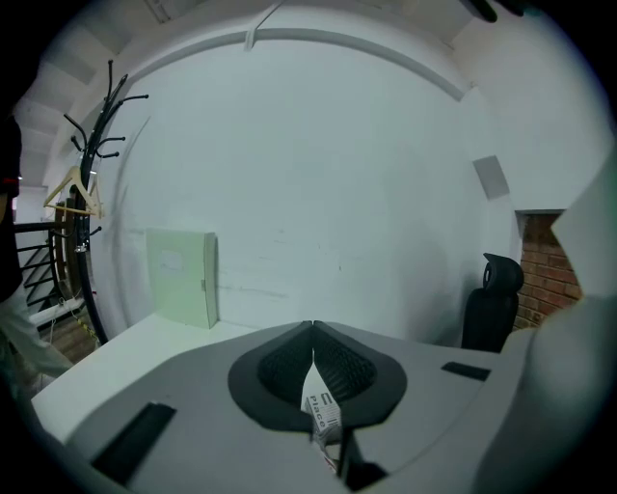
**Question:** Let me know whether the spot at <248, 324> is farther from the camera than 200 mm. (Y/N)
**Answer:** Y

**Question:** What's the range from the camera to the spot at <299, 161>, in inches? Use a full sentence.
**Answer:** Relative to the camera, the spot at <299, 161> sits at a depth of 16.3 in.

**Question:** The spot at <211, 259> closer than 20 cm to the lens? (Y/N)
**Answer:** N

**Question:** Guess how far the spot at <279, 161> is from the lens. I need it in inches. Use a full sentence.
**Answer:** The spot at <279, 161> has a depth from the camera of 16.2 in.

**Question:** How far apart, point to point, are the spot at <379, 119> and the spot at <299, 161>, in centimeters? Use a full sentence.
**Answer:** Measured in 3D, the distance from the spot at <379, 119> to the spot at <299, 161> is 36.7 cm.

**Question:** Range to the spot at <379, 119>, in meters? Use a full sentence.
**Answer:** The camera is separated from the spot at <379, 119> by 0.414 m.

